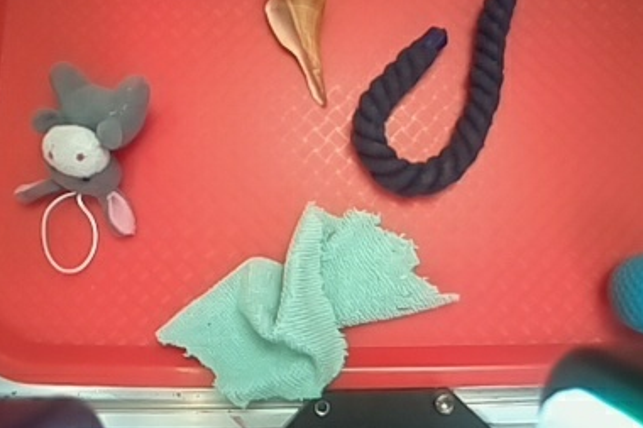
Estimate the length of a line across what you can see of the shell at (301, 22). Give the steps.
Physical size ≈ 2.8 cm
Edges: (269, 22), (320, 22)
Size in pixels = 320 − 269 = 51 px
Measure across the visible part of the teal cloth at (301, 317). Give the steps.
Physical size ≈ 11.7 cm
Edges: (217, 387), (400, 237)
Size in pixels = √((400 − 217)² + (387 − 237)²) = 237 px
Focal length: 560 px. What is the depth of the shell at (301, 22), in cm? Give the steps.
Depth = focal length × physical size / size in pixels = 560 × 2.8 / 51 = 30.7 cm
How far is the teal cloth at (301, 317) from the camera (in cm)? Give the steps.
Depth = focal length × physical size / size in pixels = 560 × 11.7 / 237 = 27.6 cm
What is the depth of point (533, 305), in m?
0.291
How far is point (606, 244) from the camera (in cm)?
29.5
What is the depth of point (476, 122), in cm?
29.2
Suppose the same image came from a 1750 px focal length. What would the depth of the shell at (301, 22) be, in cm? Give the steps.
Depth = focal length × physical size / size in pixels = 1750 × 2.8 / 51 = 96.1 cm
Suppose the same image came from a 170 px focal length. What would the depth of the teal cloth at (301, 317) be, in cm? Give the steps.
Depth = focal length × physical size / size in pixels = 170 × 11.7 / 237 = 8.4 cm
